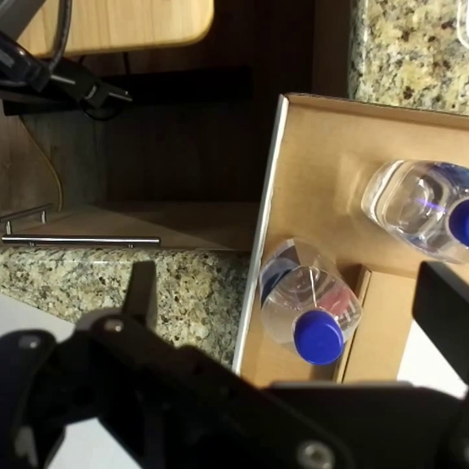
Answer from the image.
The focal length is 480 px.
Left or right: in which direction does the bottle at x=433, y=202 need to move to be horizontally centred, with the camera kept still? left
So if the blue cap at x=317, y=334 were to go to where the bottle at x=433, y=202 is, what's that move in the camera's left/right, up/down and forward/back? I need it in cm. Count right and up and forward as positive. (8.3, 8.4, 2.2)
Looking at this image, is the blue cap at x=317, y=334 too wide for a gripper whose fingers open to 1.3 cm? Return a boolean. true
